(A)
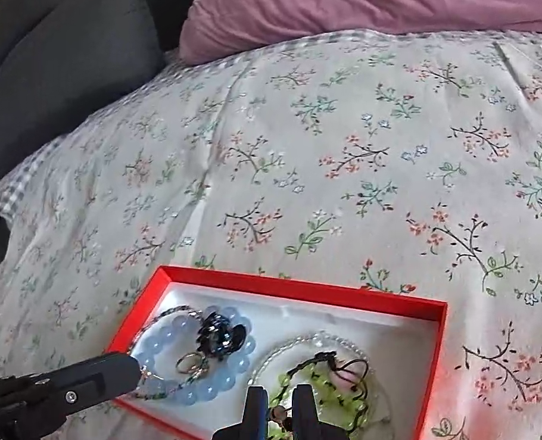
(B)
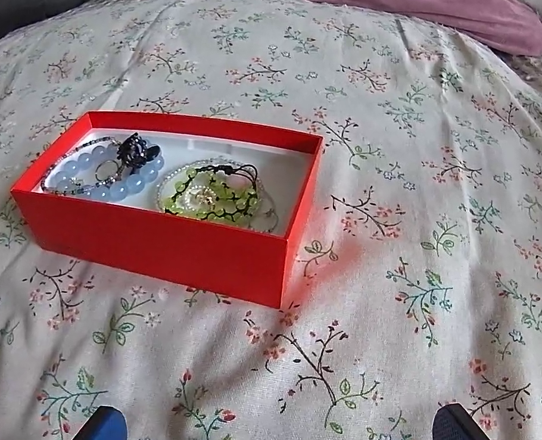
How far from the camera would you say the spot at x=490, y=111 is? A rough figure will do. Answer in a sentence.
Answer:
The range from the camera to the spot at x=490, y=111 is 354mm.
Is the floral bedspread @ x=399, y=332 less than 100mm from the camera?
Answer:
nope
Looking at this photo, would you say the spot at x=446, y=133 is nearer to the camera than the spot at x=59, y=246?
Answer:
nope
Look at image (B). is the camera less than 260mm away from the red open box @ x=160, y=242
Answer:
yep
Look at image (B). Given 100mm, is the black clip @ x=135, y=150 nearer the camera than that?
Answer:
nope
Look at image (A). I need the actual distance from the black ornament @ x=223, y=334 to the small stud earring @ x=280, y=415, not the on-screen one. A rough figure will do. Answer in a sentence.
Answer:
As the crow flies, the black ornament @ x=223, y=334 to the small stud earring @ x=280, y=415 is 55mm.
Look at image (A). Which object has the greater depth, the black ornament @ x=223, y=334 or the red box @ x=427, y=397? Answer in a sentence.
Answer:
Between the black ornament @ x=223, y=334 and the red box @ x=427, y=397, the more distant from the lens is the black ornament.
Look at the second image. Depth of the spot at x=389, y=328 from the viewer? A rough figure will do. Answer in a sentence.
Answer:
The distance between the lens and the spot at x=389, y=328 is 190mm.
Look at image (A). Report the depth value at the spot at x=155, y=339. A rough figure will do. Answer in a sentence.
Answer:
The distance between the lens and the spot at x=155, y=339 is 208mm.
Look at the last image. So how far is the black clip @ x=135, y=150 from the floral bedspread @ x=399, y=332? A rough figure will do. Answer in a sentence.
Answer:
The estimated distance from the floral bedspread @ x=399, y=332 to the black clip @ x=135, y=150 is 192mm.
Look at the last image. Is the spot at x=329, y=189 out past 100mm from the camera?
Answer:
yep
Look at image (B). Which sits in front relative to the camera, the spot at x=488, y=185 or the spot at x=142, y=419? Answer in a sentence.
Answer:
Comparing the spot at x=488, y=185 with the spot at x=142, y=419, the nearer to the camera is the spot at x=142, y=419.
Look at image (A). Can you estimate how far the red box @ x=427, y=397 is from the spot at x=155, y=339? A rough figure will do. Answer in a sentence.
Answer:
The distance from the spot at x=155, y=339 to the red box @ x=427, y=397 is 160mm.
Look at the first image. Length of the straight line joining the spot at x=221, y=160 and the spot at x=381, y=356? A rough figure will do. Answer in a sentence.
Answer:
As the crow flies, the spot at x=221, y=160 to the spot at x=381, y=356 is 266mm.
